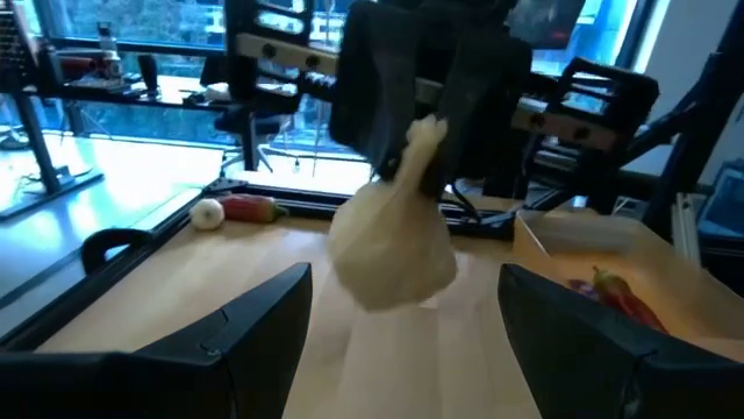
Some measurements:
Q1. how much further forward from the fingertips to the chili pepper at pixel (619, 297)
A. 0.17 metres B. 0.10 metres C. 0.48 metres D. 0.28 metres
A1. D.

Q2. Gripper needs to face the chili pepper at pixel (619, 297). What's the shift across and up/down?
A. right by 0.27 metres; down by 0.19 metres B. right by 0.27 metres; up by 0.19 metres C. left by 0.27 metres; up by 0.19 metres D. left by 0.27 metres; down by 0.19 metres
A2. A.

